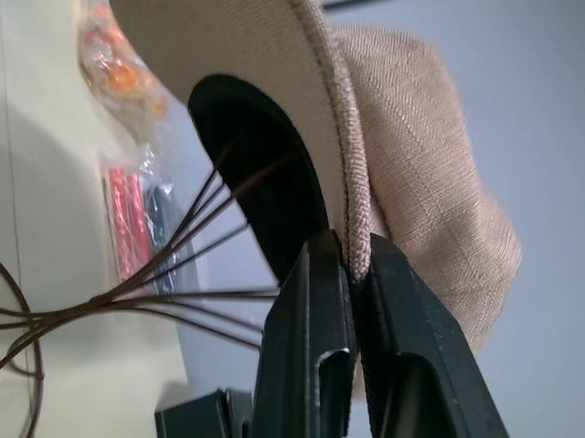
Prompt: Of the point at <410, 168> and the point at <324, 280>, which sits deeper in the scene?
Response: the point at <410, 168>

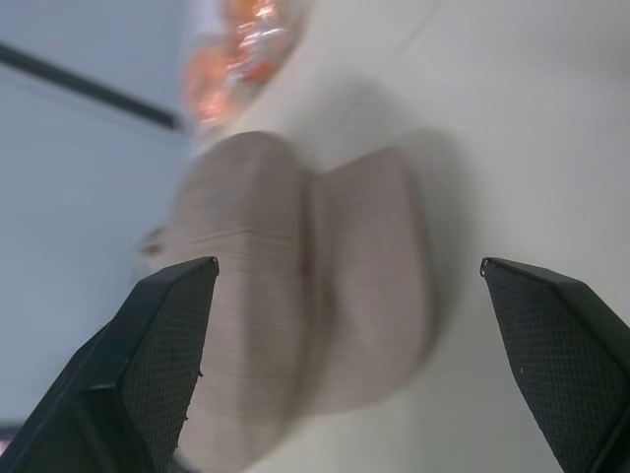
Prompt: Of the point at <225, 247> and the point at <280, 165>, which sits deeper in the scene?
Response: the point at <280, 165>

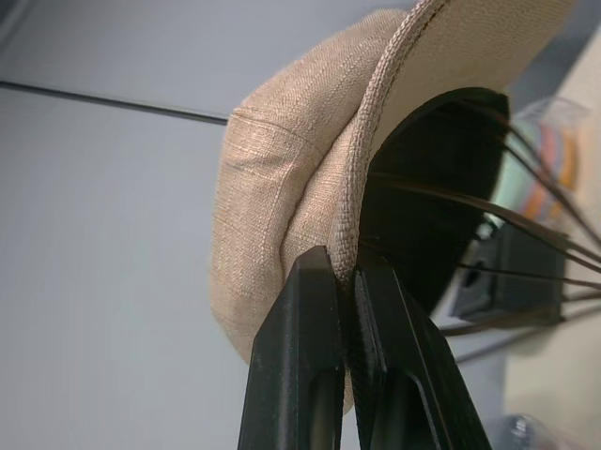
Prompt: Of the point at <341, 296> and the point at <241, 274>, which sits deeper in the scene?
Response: the point at <241, 274>

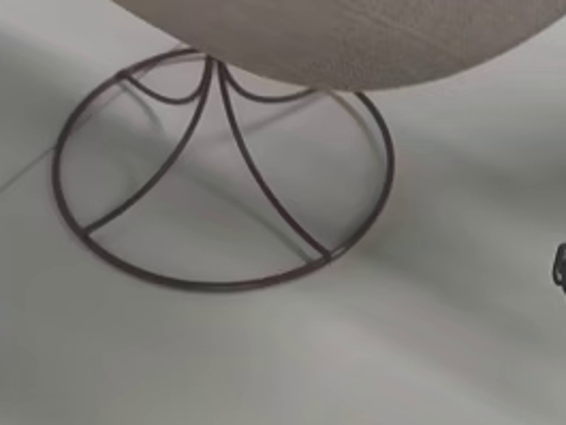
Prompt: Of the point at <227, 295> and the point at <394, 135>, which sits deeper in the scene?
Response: the point at <394, 135>

